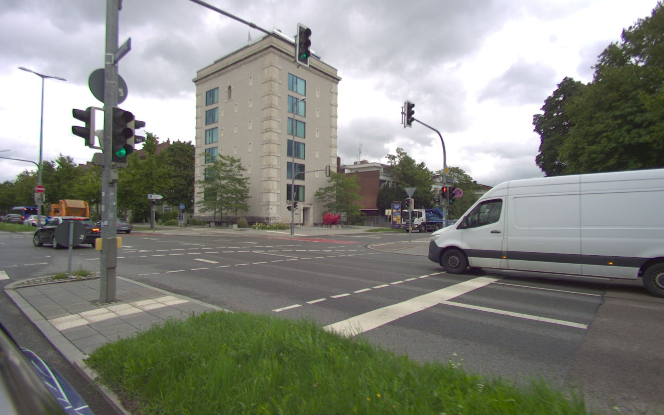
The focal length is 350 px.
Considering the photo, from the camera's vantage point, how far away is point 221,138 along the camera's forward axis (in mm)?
49186

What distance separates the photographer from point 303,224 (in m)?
46.2

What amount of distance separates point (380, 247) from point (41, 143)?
1111 inches

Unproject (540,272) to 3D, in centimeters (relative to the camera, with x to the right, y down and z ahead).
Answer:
(515, 155, 831)

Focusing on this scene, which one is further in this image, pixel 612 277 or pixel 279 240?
pixel 279 240

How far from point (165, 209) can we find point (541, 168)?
64.4 meters

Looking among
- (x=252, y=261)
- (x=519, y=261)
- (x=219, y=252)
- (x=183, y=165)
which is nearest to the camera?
(x=519, y=261)

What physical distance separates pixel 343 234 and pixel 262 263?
29.5 metres

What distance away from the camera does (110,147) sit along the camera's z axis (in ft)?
18.5

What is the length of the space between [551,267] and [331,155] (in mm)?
44223

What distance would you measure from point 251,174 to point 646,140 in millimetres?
37387

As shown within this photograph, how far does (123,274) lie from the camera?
9288 millimetres

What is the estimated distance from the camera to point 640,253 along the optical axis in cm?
708

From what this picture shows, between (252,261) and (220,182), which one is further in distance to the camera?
(220,182)

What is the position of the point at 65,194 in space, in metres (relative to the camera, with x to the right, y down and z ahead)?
(-45.95, -1.97, 60.69)

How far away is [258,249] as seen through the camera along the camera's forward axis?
1848 cm

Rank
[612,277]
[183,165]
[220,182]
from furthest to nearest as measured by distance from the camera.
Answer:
1. [183,165]
2. [220,182]
3. [612,277]

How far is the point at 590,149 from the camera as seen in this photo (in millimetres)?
19415

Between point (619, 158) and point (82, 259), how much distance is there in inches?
1012

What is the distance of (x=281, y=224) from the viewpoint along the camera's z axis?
43.1 meters

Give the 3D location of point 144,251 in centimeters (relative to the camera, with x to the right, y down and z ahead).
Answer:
(-843, 204, 1595)

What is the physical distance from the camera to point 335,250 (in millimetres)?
19676
